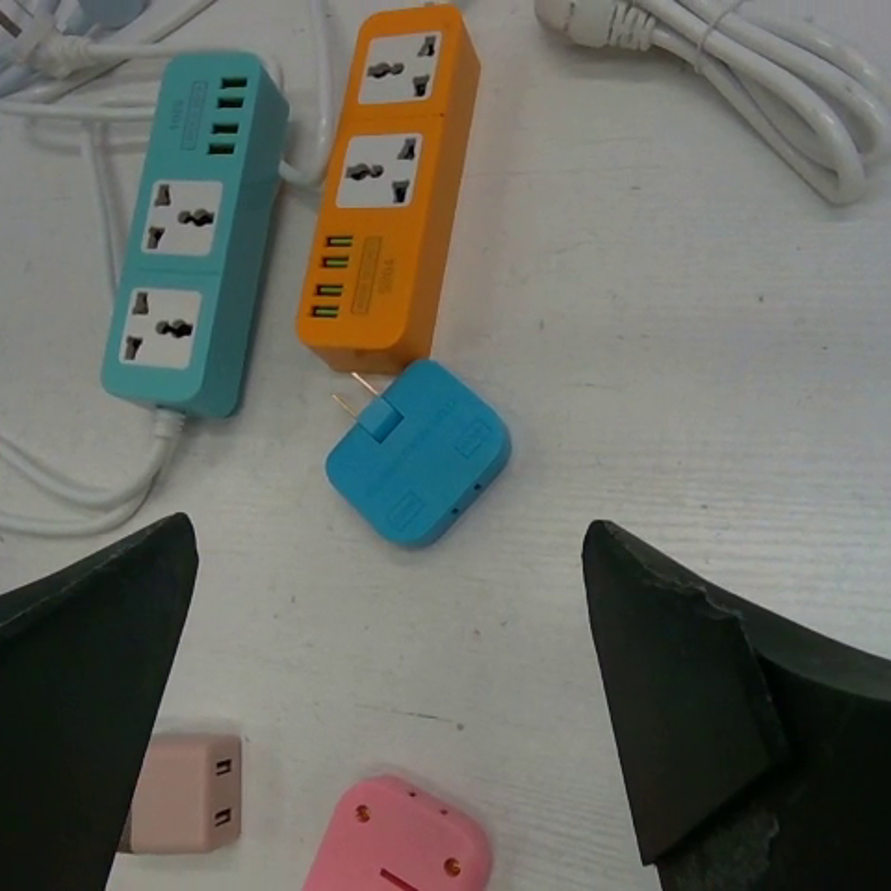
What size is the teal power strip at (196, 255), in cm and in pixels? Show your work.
True size ≈ 16.0 cm
Edge pixels: (167, 406), (235, 53)
Size in pixels = √((235 − 167)² + (406 − 53)²) = 359 px
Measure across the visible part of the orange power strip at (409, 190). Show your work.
True size ≈ 5.5 cm
Edge pixels: (328, 175), (456, 199)
Size in pixels = √((456 − 328)² + (199 − 175)²) = 130 px
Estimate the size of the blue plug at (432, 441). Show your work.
True size ≈ 6.4 cm
Edge pixels: (361, 513), (478, 396)
Size in pixels = √((478 − 361)² + (513 − 396)²) = 165 px
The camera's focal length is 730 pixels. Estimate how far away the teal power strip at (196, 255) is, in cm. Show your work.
Depth = focal length × true size / size in pixels = 730 × 16.0 / 359 = 32.5 cm
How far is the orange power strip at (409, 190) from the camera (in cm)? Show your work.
Depth = focal length × true size / size in pixels = 730 × 5.5 / 130 = 30.9 cm
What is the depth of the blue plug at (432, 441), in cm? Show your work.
Depth = focal length × true size / size in pixels = 730 × 6.4 / 165 = 28.3 cm
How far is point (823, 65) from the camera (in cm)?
24.5
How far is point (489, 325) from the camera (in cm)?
30.2
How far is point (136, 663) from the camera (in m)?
0.122
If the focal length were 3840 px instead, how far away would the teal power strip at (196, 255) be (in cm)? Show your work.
Depth = focal length × true size / size in pixels = 3840 × 16.0 / 359 = 171.1 cm
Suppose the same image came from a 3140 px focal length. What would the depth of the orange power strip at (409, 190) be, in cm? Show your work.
Depth = focal length × true size / size in pixels = 3140 × 5.5 / 130 = 132.8 cm
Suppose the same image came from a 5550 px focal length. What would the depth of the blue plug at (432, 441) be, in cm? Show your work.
Depth = focal length × true size / size in pixels = 5550 × 6.4 / 165 = 215.3 cm
